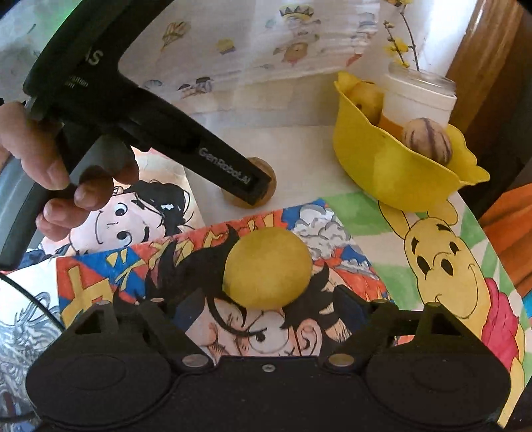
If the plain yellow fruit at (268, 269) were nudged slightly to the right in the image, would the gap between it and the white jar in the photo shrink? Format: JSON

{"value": "yes"}

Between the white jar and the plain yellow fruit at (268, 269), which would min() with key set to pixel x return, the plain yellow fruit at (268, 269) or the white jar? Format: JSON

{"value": "the plain yellow fruit"}

